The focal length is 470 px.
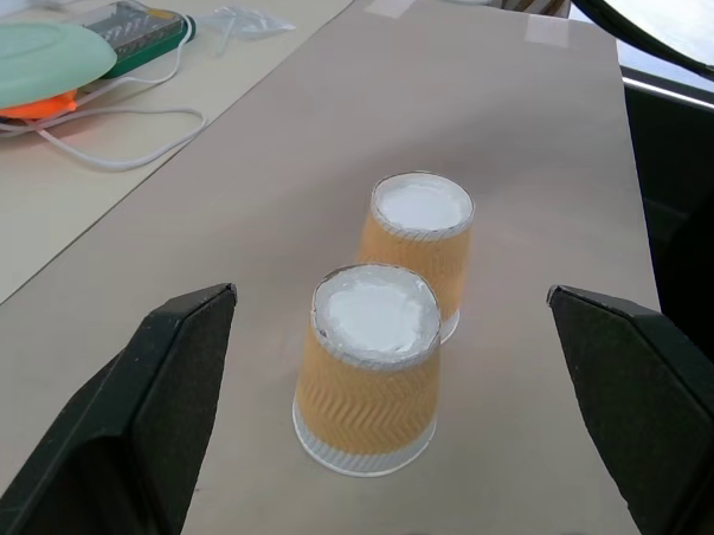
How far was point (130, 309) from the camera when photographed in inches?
10.94

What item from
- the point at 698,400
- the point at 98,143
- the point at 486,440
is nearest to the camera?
the point at 698,400

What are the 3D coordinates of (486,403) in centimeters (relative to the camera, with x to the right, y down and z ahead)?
(6.8, 7.1, 24.4)

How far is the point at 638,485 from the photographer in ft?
0.237

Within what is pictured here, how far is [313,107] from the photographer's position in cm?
46.9

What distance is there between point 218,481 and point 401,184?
0.167 meters

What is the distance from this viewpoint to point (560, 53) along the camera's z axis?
60.9 centimetres

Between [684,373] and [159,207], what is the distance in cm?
34.7

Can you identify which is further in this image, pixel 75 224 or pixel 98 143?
pixel 98 143

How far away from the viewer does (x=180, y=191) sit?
0.362 m

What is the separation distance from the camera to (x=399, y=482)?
21.4 cm

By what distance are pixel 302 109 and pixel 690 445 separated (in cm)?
45.2

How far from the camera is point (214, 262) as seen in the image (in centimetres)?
30.9

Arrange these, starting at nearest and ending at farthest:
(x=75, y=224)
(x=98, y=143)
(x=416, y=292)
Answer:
(x=416, y=292)
(x=75, y=224)
(x=98, y=143)

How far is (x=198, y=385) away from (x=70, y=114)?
452 mm

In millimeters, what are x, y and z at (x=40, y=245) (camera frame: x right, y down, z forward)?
(-214, -15, 311)

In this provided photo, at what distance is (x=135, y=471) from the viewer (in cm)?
6.0

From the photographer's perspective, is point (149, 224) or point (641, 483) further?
point (149, 224)

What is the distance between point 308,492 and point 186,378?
16.0cm

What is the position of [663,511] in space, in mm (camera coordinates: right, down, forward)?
(44, 36, 67)

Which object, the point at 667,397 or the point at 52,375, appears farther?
the point at 52,375

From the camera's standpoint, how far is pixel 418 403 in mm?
183

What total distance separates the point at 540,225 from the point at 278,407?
0.241 m
